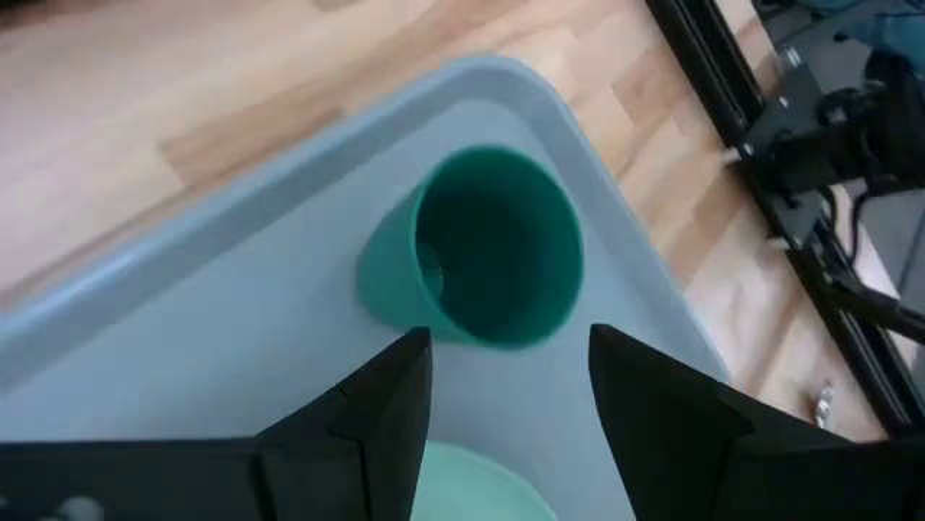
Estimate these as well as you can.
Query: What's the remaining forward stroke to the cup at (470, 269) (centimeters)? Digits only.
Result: 14.3
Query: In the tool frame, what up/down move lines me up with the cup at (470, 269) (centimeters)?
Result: 3.4 down
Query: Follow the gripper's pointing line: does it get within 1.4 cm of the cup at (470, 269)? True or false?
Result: False.
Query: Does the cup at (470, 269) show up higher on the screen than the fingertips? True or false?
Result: True.
